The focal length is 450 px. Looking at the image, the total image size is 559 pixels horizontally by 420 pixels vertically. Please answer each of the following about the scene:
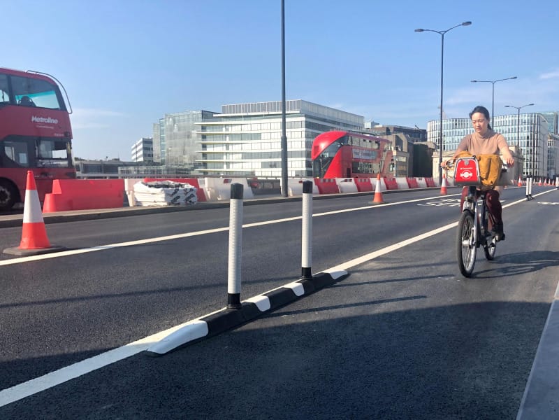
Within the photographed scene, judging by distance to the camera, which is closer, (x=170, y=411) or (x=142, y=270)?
(x=170, y=411)

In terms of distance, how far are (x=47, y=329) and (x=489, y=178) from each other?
4567mm

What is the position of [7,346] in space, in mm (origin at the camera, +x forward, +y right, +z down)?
(2893, -1761, 880)

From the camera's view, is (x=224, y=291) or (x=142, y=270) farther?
(x=142, y=270)

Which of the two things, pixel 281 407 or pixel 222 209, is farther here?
pixel 222 209

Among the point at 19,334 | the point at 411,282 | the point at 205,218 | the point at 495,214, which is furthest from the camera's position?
the point at 205,218

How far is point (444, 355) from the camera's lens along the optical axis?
2.79m

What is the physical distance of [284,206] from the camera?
15.8 m

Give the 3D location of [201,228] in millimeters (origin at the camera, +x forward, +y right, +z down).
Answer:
(9109, -1588, 377)

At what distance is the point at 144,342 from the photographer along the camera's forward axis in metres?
2.95

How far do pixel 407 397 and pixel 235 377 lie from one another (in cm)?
92

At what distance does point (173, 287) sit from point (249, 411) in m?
2.46

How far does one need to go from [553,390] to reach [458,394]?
49cm

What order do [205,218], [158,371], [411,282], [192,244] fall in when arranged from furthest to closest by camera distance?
[205,218] → [192,244] → [411,282] → [158,371]

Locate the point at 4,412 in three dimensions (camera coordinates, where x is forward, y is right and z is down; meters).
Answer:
(2.05, -1.26, 0.93)

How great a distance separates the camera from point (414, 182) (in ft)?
108

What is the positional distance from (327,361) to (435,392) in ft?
2.09

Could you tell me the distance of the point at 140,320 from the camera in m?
3.40

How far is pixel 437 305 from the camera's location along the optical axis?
3838 mm

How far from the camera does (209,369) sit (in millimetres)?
2562

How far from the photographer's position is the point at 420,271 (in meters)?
5.11

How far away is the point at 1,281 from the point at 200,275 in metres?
2.04

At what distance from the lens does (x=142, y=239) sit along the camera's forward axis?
7.64 metres
